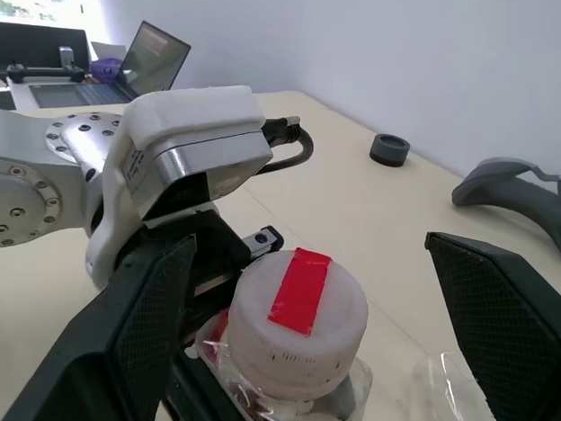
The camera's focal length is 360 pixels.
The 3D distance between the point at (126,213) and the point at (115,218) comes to 0.3 in.
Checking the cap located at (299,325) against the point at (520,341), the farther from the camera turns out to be the cap located at (299,325).
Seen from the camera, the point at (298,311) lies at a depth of 3.7 in.
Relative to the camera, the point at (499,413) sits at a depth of 2.8 in.
